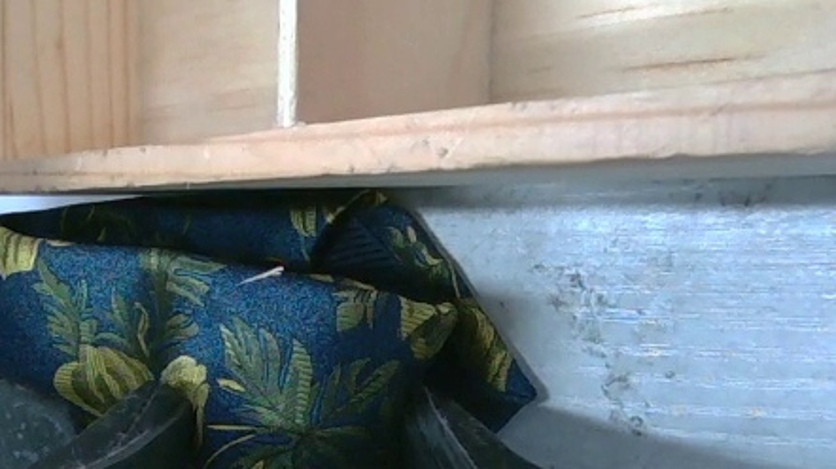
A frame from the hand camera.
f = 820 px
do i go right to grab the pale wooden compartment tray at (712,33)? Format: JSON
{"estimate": true}
